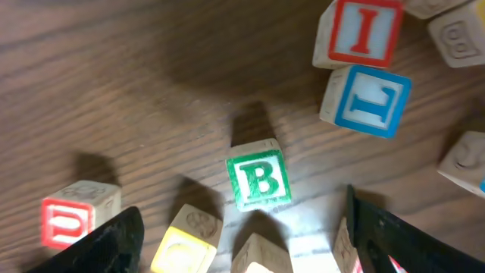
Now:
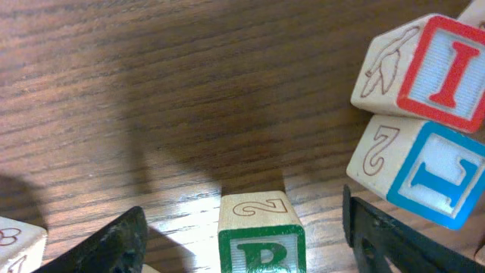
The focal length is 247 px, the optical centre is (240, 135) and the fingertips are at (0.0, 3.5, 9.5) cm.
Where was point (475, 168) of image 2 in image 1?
[394, 92]
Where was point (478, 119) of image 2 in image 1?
[389, 58]
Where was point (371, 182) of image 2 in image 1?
[328, 116]
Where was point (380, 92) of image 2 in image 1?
[322, 52]
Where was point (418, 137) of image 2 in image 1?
[349, 77]
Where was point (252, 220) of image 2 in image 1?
[247, 151]
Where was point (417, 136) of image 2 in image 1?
[348, 77]
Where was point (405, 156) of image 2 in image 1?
[342, 92]
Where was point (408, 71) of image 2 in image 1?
[332, 34]
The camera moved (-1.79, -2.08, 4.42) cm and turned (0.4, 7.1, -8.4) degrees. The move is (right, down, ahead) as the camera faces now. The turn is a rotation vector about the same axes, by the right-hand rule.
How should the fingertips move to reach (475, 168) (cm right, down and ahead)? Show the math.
Match in image 1: (394, 92)
Lens distortion: small
With the camera's turn undone = (394, 92) rotated by (-0.4, -7.1, 8.4) degrees = (358, 116)
Shift in x = 358 − 475 = -117 px
Pixels from centre = 358 − 240 = 118 px
Depth = (focal length × move right − pixels from centre × move ahead) ÷ shift = (247 × (-1.79) − 118 × 4.42) ÷ (-117) = (-442.13 − 521.56) ÷ (-117) = -963.69 ÷ (-117) = 8.2 cm
Right of the camera ≈ 8.0 cm
Down from the camera ≈ 1.1 cm
From the fingertips = (right, down, depth) − fingertips = (8.0, 1.1, 8.2) − (0.0, 3.5, 9.5) = (8.0, -2.4, -1.3) cm
Between the fingers? no
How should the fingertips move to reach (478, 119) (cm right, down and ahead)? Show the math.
Match in image 1: (389, 58)
Lens distortion: small
With the camera's turn undone = (389, 58) rotated by (-0.4, -7.1, 8.4) degrees = (358, 84)
Shift in x = 358 − 478 = -120 px
Pixels from centre = 358 − 240 = 118 px
Depth = (focal length × move right − pixels from centre × move ahead) ÷ shift = (247 × (-1.79) − 118 × 4.42) ÷ (-120) = (-442.13 − 521.56) ÷ (-120) = -963.69 ÷ (-120) = 8.0 cm
Right of the camera ≈ 7.9 cm
Down from the camera ≈ -0.5 cm
From the fingertips = (right, down, depth) − fingertips = (7.9, -0.5, 8.0) − (0.0, 3.5, 9.5) = (7.9, -4.0, -1.5) cm
Between the fingers? no
